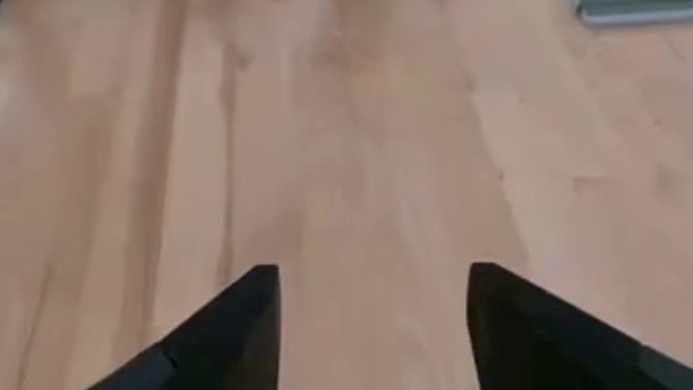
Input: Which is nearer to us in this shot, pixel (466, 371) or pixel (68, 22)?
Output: Pixel (466, 371).
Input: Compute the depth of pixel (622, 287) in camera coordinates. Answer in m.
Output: ~0.395 metres.
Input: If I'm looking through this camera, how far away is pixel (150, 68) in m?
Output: ~0.530 metres.
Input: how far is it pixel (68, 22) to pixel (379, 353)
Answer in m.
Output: ~0.422 metres.
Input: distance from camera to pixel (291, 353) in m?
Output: ~0.366 metres.
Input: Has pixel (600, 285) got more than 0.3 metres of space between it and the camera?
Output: Yes.
